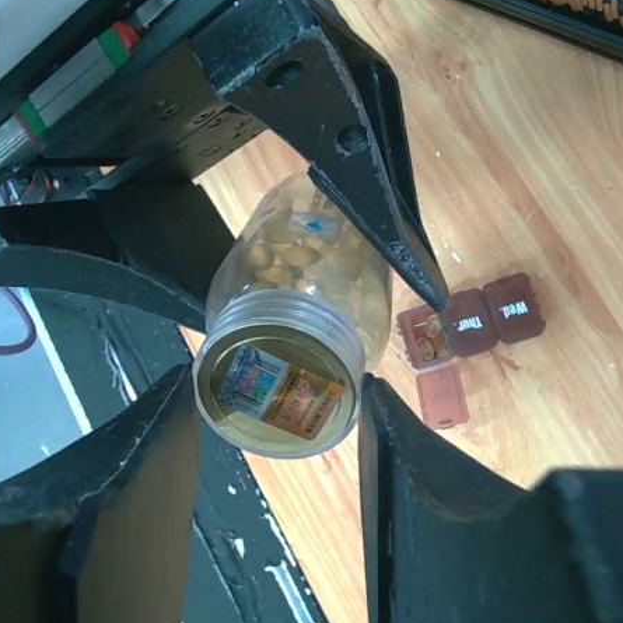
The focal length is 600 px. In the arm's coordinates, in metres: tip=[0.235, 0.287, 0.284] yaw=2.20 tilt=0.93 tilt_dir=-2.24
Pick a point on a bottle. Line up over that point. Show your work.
Bottle: at (300, 297)
Going straight down, the gripper lands at: (280, 384)
Gap right in the picture ~ 0.008 m
Gap up in the picture ~ 0.021 m
Picture right, in the arm's axes = (cos(yaw), sin(yaw)) = (cos(2.20), sin(2.20)) = (-0.589, 0.808)
Picture up, in the arm's axes = (-sin(yaw), cos(yaw)) = (-0.808, -0.589)
Move = gap right * picture right + gap up * picture up = 0.008 * (-0.589, 0.808) + 0.021 * (-0.808, -0.589) = (-0.022, -0.006) m
Goal = tip + move = (0.235, 0.287) + (-0.022, -0.006) = (0.213, 0.281) m
Distance to move = sqrt((-0.022)**2 + (-0.006)**2) = 0.023 m
Lined up to begin with (within 0.02 m)? 0.023 >= 0.02, so no
